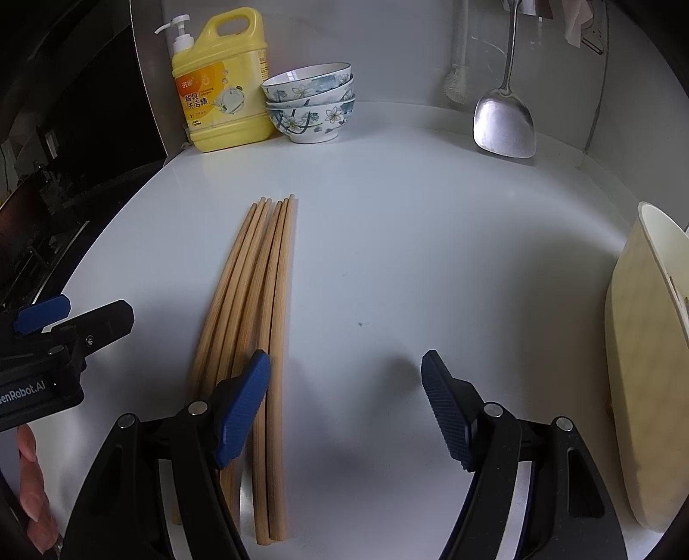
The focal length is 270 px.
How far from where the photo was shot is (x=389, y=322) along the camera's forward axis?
0.143 metres

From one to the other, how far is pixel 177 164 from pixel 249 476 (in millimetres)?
441

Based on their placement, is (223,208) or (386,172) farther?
(386,172)

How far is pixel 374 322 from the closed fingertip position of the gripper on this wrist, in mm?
29

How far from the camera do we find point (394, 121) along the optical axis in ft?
1.116

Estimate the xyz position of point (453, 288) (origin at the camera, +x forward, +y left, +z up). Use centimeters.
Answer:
(15.5, -6.7, 0.3)

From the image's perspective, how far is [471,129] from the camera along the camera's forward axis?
32.3 centimetres

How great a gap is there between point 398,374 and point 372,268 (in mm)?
71

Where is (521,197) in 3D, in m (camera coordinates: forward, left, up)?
(0.224, -0.187, 0.102)

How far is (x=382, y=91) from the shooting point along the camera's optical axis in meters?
0.309

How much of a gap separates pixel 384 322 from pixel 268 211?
0.139 metres

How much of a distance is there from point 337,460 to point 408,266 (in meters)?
0.121

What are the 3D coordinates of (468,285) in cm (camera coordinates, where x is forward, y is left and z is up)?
(15.6, -7.8, 0.5)

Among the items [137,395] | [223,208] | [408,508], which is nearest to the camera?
[408,508]

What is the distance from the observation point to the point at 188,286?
0.166 meters

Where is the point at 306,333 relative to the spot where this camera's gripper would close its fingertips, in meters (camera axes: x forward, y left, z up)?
(0.012, 0.023, 0.015)

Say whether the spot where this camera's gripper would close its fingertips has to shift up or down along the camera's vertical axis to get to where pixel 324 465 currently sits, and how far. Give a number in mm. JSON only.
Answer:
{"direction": "down", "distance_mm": 39}

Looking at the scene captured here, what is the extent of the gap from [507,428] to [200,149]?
46.7 centimetres

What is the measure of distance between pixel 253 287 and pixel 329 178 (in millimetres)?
144

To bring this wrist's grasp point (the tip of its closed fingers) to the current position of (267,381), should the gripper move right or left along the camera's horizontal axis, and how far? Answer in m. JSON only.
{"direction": "left", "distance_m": 0.036}

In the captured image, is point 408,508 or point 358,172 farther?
point 358,172

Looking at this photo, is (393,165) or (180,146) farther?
(180,146)

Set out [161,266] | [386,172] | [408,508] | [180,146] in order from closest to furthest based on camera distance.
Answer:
[408,508]
[161,266]
[386,172]
[180,146]

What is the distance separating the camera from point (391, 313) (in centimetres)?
14.7

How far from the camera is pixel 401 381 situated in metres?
0.122

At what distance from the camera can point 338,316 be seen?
147 millimetres

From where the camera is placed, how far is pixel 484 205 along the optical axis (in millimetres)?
212
